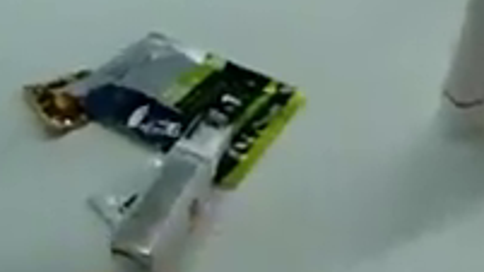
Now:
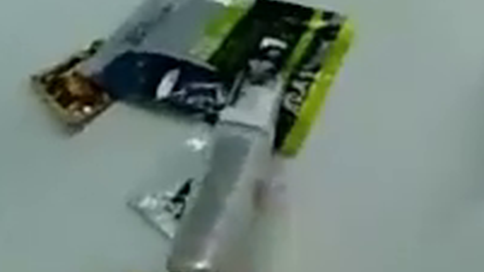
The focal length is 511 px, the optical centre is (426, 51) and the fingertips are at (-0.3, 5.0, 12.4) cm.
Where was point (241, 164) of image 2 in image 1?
[185, 182]
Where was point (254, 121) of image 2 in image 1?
[202, 153]
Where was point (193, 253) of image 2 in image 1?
[136, 238]
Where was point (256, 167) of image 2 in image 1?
[197, 188]
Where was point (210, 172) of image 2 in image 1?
[157, 184]
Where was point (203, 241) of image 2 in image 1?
[145, 231]
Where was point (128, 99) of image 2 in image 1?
[103, 121]
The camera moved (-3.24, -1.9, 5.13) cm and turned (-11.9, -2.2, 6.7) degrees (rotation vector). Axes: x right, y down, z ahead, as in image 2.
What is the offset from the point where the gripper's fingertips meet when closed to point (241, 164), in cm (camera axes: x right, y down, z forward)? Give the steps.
Match in image 1: (185, 182)
Lens distortion: too large to triangulate
Depth: about 21.6 cm
Right of the camera: about -8.4 cm
Down from the camera: about 5.1 cm
From the fingertips = (right, down, depth) - fingertips = (-8.4, 5.1, 21.6) - (-0.3, 5.0, 12.4) = (-8.1, 0.1, 9.2) cm
If I closed now, would that point be between the fingertips? no
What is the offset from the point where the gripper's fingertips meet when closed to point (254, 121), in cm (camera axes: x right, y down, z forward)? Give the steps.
Match in image 1: (202, 153)
Lens distortion: too large to triangulate
Depth: about 23.8 cm
Right of the camera: about -8.5 cm
Down from the camera: about 3.4 cm
From the fingertips = (right, down, depth) - fingertips = (-8.5, 3.4, 23.8) - (-0.3, 5.0, 12.4) = (-8.2, -1.6, 11.4) cm
If I closed now, would that point be between the fingertips? no
